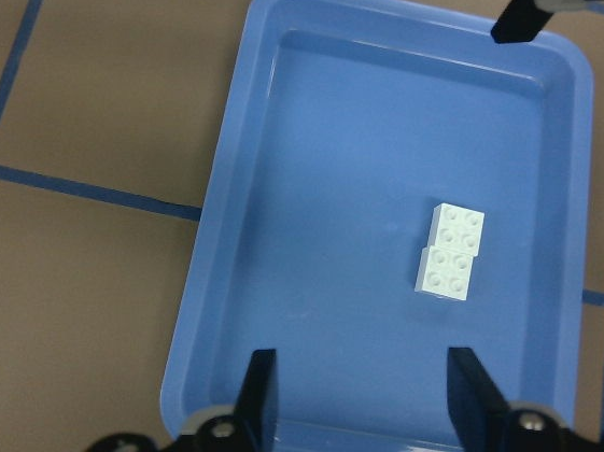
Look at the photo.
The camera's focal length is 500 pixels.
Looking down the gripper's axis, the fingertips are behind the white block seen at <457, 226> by 0.223 m.
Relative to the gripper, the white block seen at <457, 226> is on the right.
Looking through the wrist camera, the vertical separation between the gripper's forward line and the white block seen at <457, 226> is 0.010 m up.
